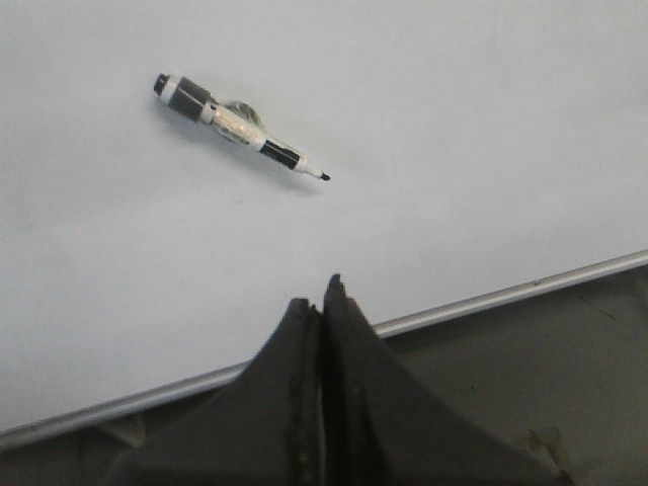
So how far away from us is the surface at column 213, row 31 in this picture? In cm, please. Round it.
34 centimeters
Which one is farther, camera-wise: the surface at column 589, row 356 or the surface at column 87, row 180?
the surface at column 589, row 356
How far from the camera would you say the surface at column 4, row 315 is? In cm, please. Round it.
39 centimeters
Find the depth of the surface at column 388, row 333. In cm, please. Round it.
49 centimeters
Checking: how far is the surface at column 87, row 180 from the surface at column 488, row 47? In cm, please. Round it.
31 centimeters
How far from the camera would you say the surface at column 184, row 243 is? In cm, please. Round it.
40 centimeters
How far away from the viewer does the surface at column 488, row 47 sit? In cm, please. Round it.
38 centimeters
